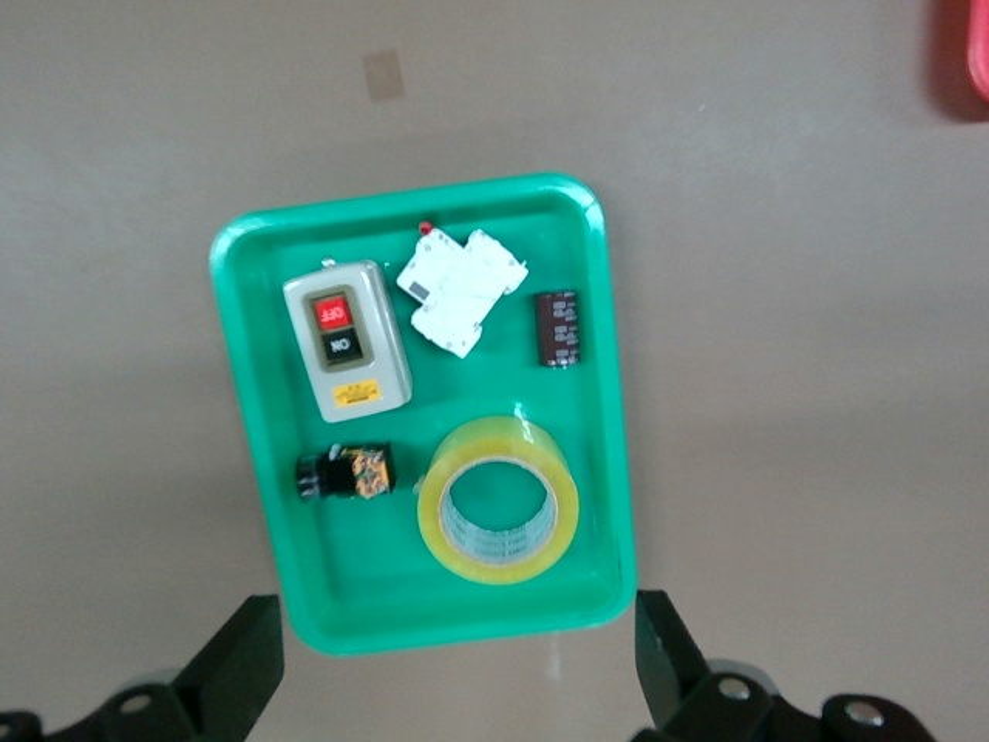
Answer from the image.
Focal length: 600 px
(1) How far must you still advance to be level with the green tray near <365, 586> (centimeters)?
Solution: The axial distance from the jaws to the green tray near <365, 586> is 30.2 cm.
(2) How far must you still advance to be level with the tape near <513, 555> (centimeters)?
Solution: The axial distance from the jaws to the tape near <513, 555> is 25.6 cm.
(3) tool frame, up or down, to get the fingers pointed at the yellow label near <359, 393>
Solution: In the tool frame, pointing straight at the yellow label near <359, 393> requires the gripper to move up.
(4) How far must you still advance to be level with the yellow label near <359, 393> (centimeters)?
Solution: The axial distance from the jaws to the yellow label near <359, 393> is 22.9 cm.
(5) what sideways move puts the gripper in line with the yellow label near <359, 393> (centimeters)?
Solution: Compared with the fingertips, the yellow label near <359, 393> sits off to the side by 8.1 cm to the left.
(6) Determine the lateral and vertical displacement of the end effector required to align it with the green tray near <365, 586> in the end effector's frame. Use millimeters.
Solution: In the gripper frame, pointing the fingers straight at the green tray near <365, 586> calls for a shift of 97 mm to the left and 131 mm down.
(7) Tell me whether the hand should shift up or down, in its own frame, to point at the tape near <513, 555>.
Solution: In the end effector's frame, the vertical direction toward the tape near <513, 555> is down.
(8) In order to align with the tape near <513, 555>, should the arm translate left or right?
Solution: Horizontally, the tape near <513, 555> is offset from the gripper to the right.
